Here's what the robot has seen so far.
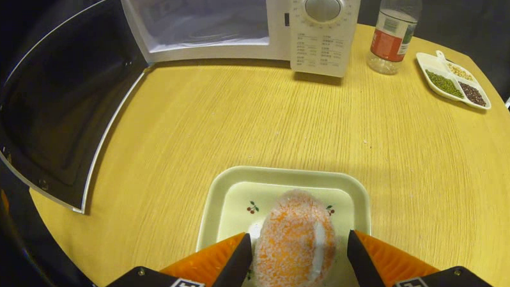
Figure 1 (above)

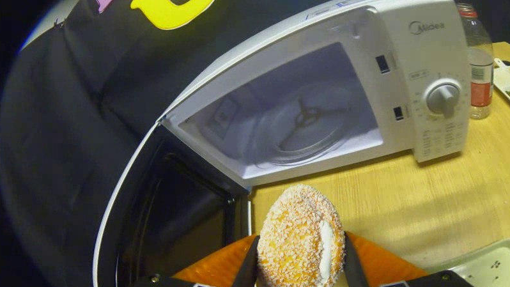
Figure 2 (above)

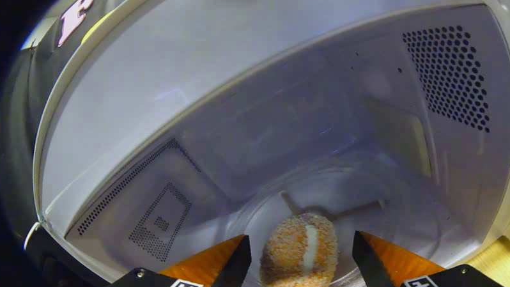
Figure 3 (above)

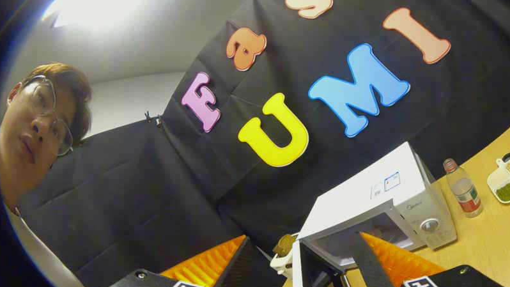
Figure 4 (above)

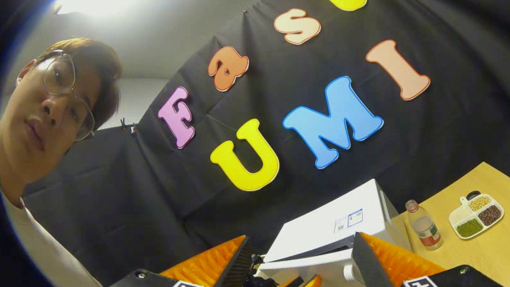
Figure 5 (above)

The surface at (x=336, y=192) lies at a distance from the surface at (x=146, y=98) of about 227.0cm.
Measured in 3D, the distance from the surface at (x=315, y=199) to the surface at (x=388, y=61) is 72.2cm.
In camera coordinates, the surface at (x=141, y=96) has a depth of 207.8cm.
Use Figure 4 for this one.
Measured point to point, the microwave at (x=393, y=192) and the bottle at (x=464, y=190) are 19.3cm apart.
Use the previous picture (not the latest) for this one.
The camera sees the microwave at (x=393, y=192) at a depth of 35.3cm.
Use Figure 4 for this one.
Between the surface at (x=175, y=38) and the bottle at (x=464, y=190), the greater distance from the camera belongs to the surface at (x=175, y=38).
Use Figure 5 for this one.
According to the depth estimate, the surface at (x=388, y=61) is 61.7cm from the camera.
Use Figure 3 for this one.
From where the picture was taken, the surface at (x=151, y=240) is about 18.2cm away.
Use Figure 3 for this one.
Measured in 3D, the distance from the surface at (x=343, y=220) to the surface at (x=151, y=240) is 20.9cm.
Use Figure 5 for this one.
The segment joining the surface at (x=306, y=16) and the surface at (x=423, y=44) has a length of 54.0cm.
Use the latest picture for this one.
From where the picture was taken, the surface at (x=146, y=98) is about 211.1cm away.
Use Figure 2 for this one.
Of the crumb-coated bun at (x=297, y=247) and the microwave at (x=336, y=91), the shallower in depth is the crumb-coated bun.
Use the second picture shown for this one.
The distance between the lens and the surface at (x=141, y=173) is 22.0cm.
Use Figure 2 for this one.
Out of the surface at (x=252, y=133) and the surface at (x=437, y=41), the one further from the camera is the surface at (x=252, y=133).
